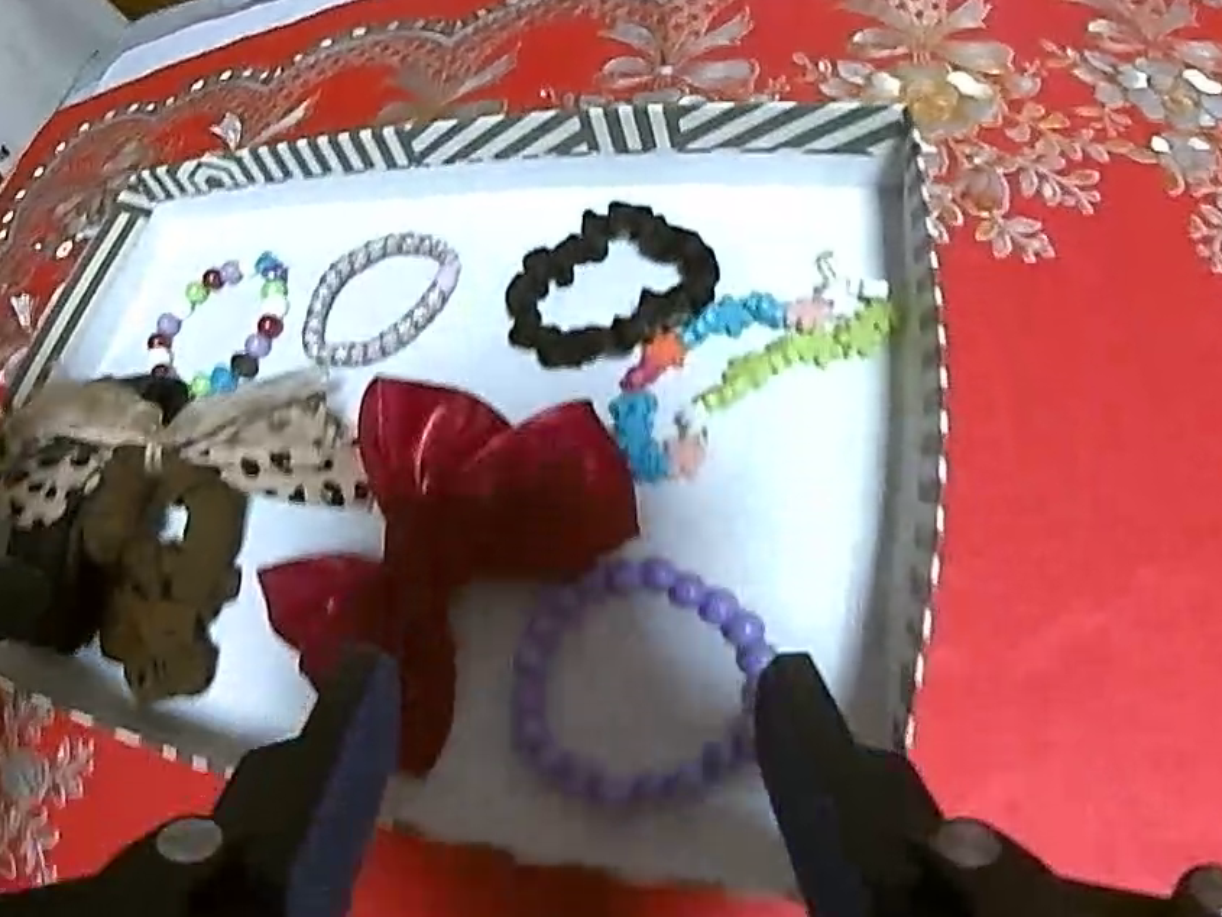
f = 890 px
If the black scrunchie and the red bow traded places in a tray, with the red bow moving to where the black scrunchie is, which way in the image would the red bow move, right or left?
right

Ranked by vertical place in the image, with rank 1 nearest the top edge, which of the red bow or the black scrunchie has the higher-numbered rank?
the red bow

If the robot collected items in top-down order as shown in the photo, which of the black scrunchie or the red bow would be collected earlier?
the black scrunchie

